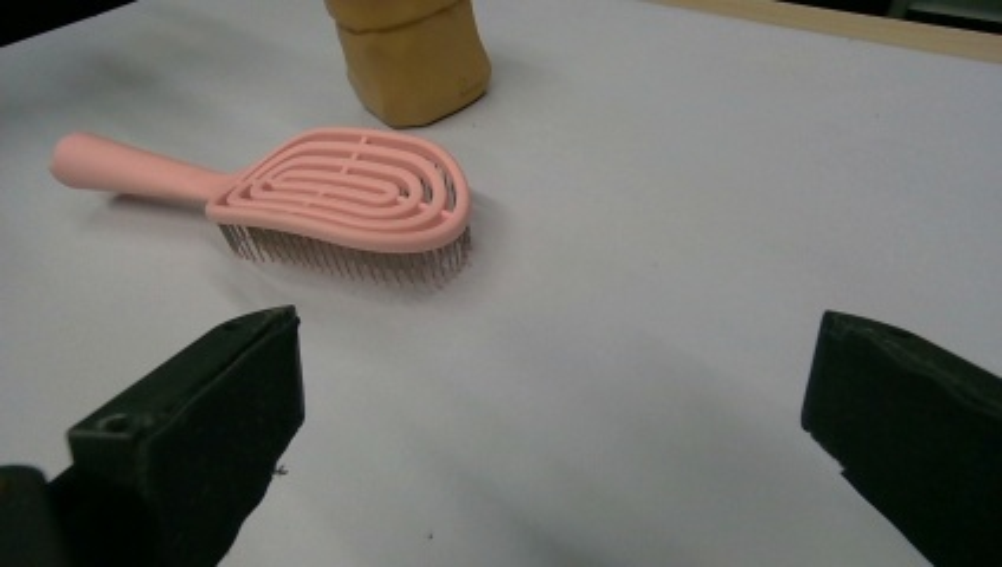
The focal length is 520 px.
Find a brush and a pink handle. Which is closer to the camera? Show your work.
Brush: at (346, 206), depth ~ 20.3 cm
Pink handle: at (98, 164), depth ~ 25.1 cm
Comparison: 20.3 < 25.1
Closer to the camera: brush
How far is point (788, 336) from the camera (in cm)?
18.2
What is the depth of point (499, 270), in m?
0.22
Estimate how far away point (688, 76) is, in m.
0.31
